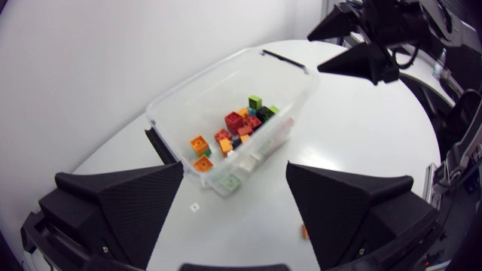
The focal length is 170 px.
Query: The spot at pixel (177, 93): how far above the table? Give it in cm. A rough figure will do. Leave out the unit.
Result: 17
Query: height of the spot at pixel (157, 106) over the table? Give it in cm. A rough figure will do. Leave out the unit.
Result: 17
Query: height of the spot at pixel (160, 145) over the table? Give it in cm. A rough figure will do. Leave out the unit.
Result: 17
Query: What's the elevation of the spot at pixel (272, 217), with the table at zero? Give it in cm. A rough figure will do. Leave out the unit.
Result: 0
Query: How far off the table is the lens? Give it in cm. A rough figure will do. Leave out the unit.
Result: 35
